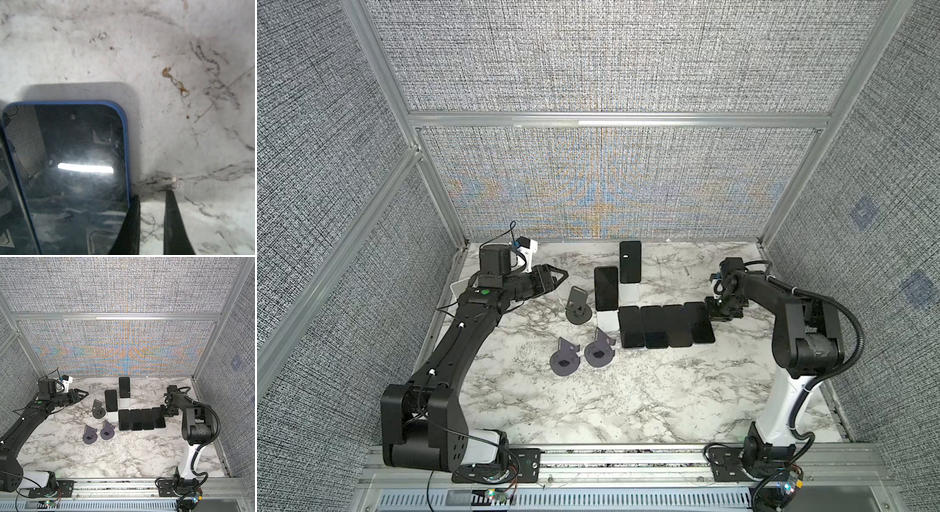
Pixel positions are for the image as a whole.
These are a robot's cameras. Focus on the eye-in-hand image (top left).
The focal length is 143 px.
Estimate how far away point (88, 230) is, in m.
0.10
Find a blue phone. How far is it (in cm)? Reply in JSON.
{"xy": [69, 165], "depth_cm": 8.5}
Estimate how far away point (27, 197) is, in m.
0.09
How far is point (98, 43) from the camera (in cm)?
7.5
